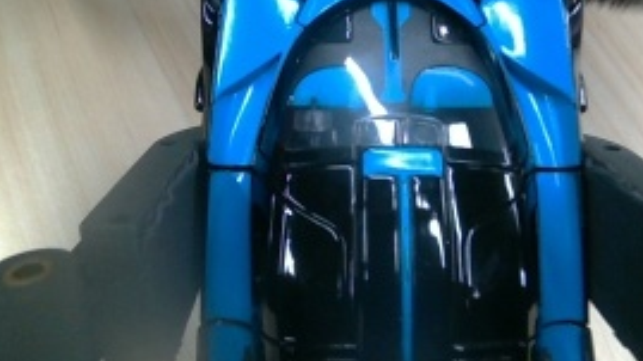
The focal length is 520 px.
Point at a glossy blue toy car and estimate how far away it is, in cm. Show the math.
Position in the image: (388, 89)
Endpoints: (206, 143), (579, 140)
Apparent size = sqrt((579 - 206)^2 + (143 - 140)^2) = 373 px
True size: about 5.6 cm
Depth = focal length * true size / apparent size = 520 * 5.6 / 373 = 7.8 cm
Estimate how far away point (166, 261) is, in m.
0.069
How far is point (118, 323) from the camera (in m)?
0.065
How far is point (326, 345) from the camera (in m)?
0.072
